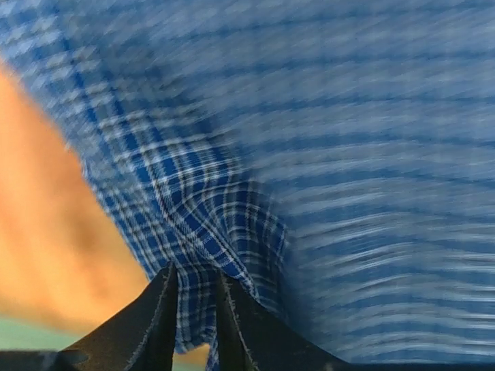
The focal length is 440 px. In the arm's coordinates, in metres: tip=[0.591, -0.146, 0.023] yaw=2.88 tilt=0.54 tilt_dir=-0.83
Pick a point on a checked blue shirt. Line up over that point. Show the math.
Checked blue shirt: pixel (423, 125)
Spot straight below the gripper: (200, 274)
Gap right in the image ≈ 0.054 m
Gap up in the image ≈ 0.058 m
Image right, in the arm's axes = (cos(yaw), sin(yaw)) = (cos(2.88), sin(2.88)) = (-0.966, 0.259)
Image up, in the arm's axes = (-sin(yaw), cos(yaw)) = (-0.259, -0.966)
Move = gap right * image right + gap up * image up = 0.054 * (-0.966, 0.259) + 0.058 * (-0.259, -0.966) = (-0.067, -0.042) m
Target = tip + move = (0.591, -0.146) + (-0.067, -0.042) = (0.524, -0.188) m
Distance to move = sqrt((-0.067)^2 + (-0.042)^2) = 0.079 m
Lined up to begin with (within 0.02 m)? 0.079 >= 0.02, so no
